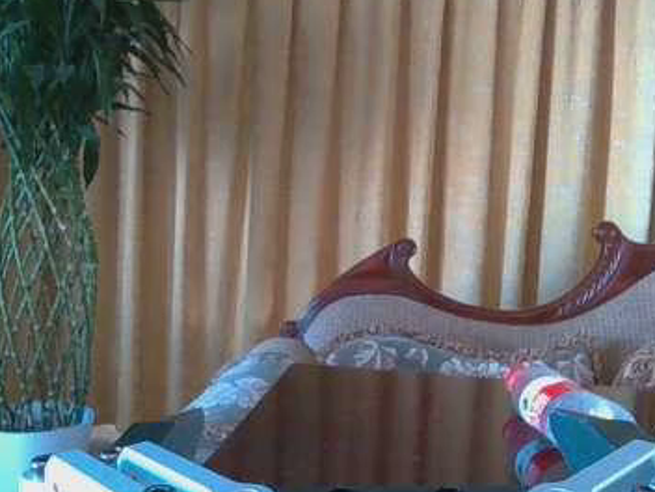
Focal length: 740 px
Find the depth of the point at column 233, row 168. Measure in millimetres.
2705
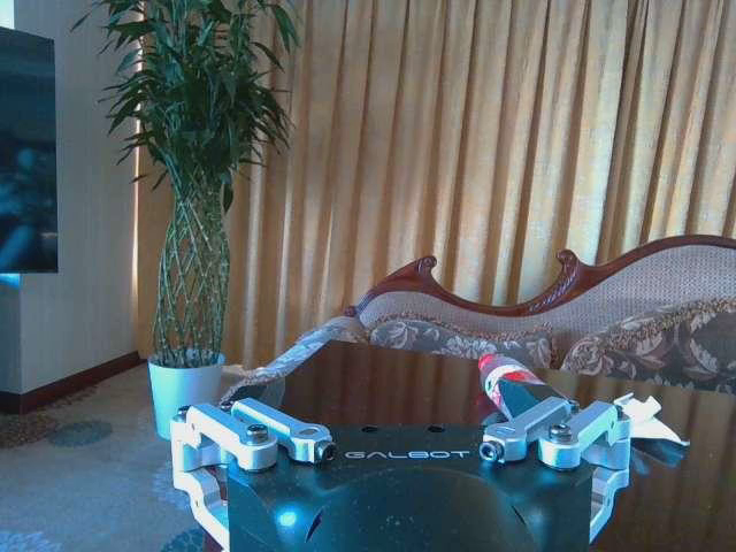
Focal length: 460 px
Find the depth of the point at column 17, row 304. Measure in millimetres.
2063
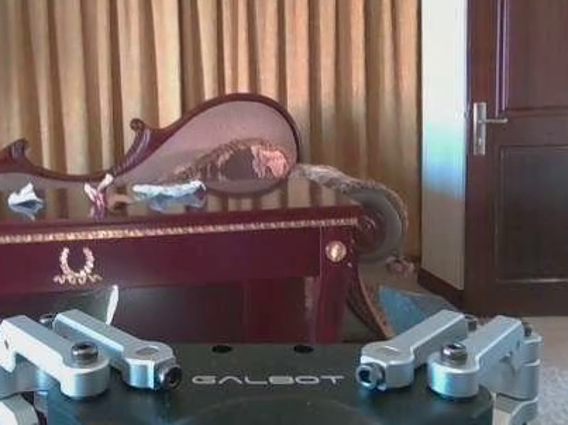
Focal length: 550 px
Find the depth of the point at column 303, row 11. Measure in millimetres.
3267
